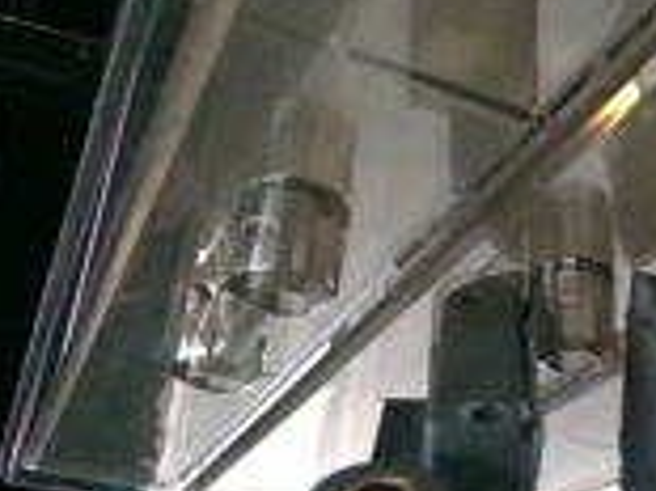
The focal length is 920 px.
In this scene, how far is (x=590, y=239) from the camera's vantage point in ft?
0.265

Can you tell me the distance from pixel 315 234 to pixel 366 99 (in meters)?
0.013

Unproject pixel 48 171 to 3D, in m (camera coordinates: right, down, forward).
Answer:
(-0.390, -0.104, 1.407)

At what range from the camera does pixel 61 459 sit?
180 mm

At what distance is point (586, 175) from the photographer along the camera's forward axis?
0.073 metres

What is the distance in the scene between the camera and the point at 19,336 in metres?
1.308

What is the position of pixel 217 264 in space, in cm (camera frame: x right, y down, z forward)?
(-1.0, 0.2, 9.1)

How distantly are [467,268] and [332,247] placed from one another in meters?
0.014

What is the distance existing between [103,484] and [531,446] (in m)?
0.140

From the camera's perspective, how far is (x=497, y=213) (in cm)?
7.9

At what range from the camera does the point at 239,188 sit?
8.8cm

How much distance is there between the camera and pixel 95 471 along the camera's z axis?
0.186 m

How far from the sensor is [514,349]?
0.265ft

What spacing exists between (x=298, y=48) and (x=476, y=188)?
0.061 feet

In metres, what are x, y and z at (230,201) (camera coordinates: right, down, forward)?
(-0.008, -0.004, 0.088)

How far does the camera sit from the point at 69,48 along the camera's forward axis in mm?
1372
